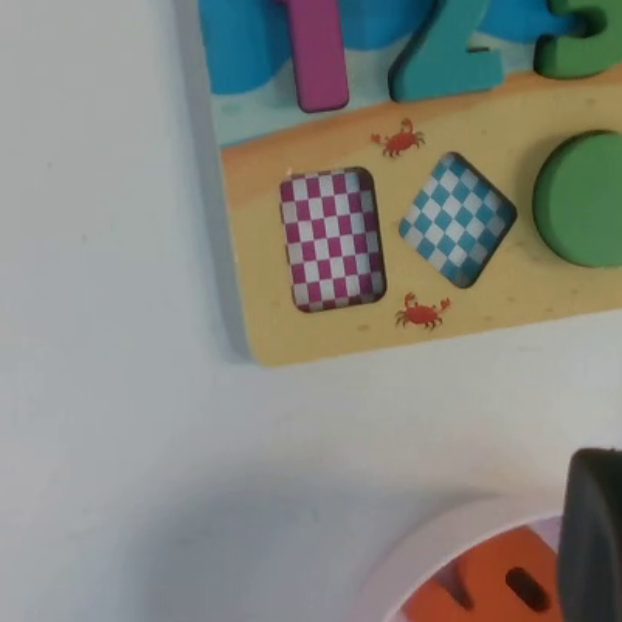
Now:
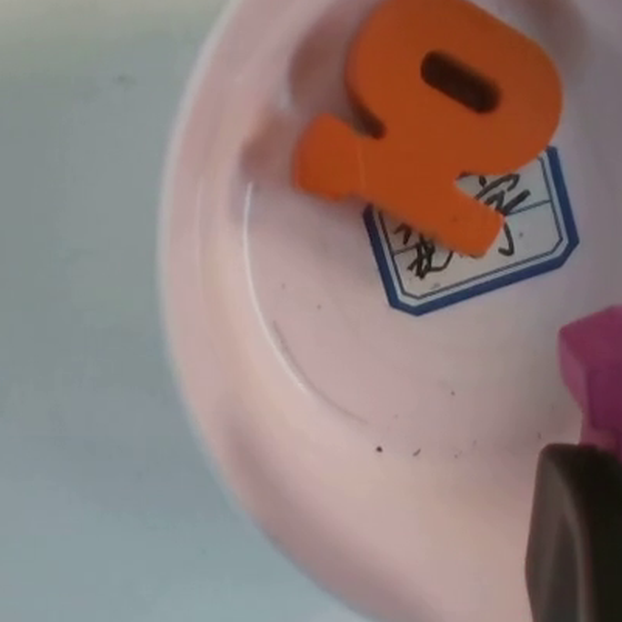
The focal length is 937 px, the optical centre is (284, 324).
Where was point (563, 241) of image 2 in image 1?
out of view
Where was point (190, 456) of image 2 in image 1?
out of view
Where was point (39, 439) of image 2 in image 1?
out of view
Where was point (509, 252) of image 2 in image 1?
out of view
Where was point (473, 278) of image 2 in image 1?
out of view
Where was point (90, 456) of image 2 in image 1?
out of view
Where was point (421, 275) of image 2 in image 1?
out of view
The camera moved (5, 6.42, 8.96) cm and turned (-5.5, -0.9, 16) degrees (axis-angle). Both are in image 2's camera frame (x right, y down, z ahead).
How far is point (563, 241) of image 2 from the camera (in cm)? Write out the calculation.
Match in image 1: out of view, so can't triangulate
Depth by eye ~ 17.6 cm
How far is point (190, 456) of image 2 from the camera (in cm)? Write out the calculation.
Match in image 1: out of view, so can't triangulate
Depth by eye ~ 17.1 cm
